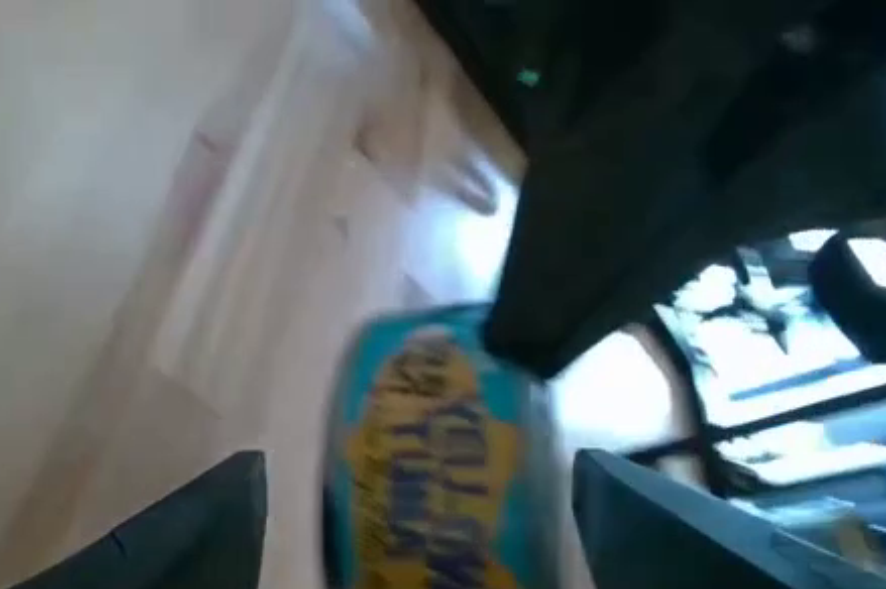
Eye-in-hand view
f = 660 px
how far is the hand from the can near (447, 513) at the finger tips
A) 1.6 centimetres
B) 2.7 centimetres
A
